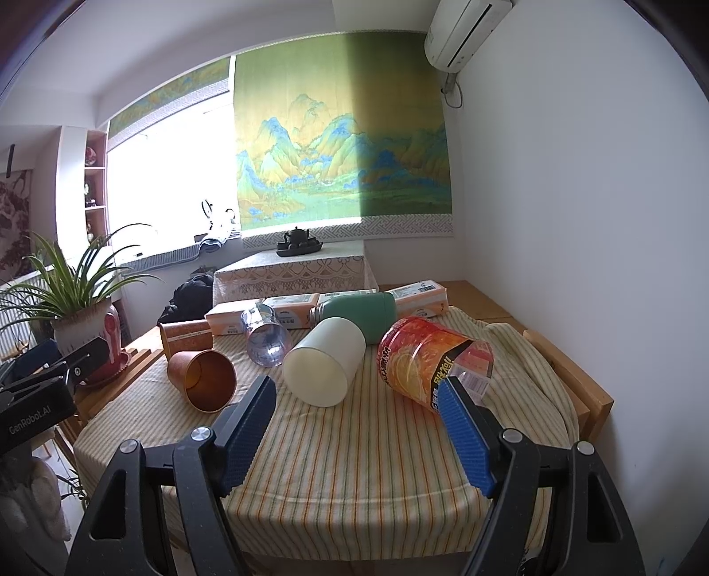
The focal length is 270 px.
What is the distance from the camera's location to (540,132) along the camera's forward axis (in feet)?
2.379

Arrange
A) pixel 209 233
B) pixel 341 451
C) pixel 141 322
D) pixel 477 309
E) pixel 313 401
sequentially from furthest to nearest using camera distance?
pixel 141 322
pixel 209 233
pixel 477 309
pixel 313 401
pixel 341 451

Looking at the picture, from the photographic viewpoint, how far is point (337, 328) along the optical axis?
0.318m

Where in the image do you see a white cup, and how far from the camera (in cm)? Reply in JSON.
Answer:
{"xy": [323, 361], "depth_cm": 26.5}

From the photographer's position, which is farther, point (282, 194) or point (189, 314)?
point (282, 194)

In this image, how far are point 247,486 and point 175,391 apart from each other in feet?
0.695

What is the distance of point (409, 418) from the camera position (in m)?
0.260

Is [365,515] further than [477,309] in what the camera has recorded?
No

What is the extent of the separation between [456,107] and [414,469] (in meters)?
2.002

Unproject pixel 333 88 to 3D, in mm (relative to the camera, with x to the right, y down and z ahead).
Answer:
(-153, -1503, 1429)

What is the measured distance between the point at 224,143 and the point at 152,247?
1.300 metres

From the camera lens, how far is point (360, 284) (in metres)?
1.172

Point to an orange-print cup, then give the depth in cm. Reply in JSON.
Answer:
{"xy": [425, 363], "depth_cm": 23.2}

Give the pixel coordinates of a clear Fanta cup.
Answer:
[264, 339]

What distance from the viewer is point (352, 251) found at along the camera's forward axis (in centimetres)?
128.4

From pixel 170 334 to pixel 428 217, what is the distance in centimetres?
173.0

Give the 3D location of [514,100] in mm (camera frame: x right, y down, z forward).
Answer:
(718, -934, 806)

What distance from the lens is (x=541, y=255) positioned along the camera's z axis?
0.929m

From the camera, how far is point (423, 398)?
0.231m

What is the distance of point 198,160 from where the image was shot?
2198mm
